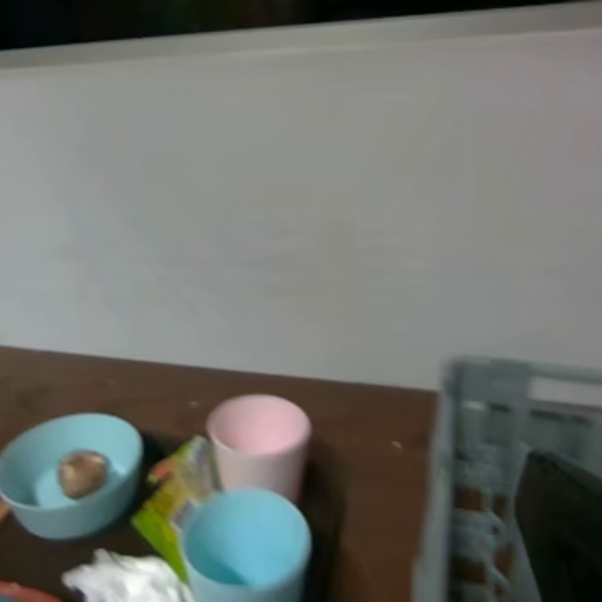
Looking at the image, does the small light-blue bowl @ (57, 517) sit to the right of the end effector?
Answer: no
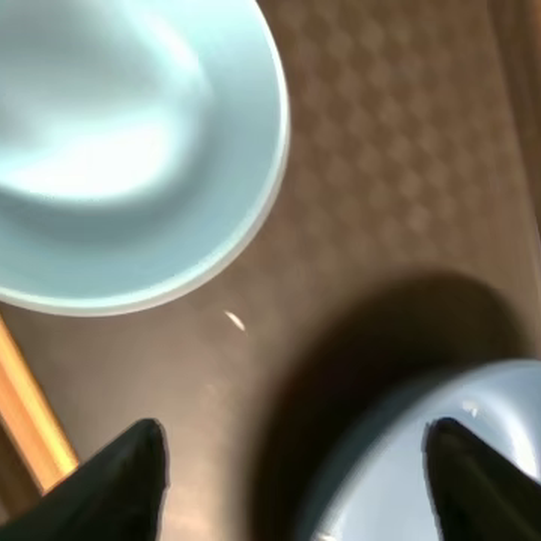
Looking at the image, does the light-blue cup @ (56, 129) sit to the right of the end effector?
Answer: no
